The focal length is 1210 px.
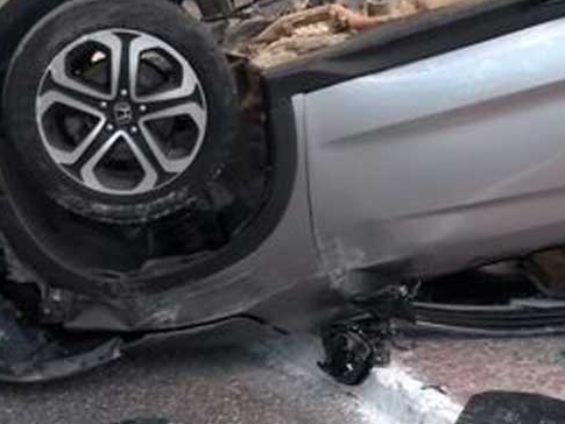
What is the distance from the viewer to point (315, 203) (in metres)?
3.58

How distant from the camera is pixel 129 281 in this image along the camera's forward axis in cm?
368

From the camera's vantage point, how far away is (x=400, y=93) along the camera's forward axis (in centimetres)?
351

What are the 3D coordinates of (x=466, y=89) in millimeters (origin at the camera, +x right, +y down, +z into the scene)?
(537, -358, 3515)

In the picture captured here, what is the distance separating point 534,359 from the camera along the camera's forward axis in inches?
158

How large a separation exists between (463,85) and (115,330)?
1285 mm

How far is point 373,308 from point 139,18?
115cm

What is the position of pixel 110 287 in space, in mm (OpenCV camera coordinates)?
(-513, 226, 3656)

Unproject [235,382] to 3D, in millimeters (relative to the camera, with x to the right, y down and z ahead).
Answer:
(-150, 555, 3942)

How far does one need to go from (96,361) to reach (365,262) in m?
0.88

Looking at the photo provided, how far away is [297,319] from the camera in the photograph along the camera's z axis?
379 cm

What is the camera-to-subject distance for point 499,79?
3516 mm

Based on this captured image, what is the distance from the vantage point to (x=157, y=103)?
347 cm

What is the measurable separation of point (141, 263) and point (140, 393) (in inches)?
16.4

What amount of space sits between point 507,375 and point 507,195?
2.02 feet

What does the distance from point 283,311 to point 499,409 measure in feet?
2.38

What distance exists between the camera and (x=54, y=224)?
12.1 ft

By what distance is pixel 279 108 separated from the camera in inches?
140
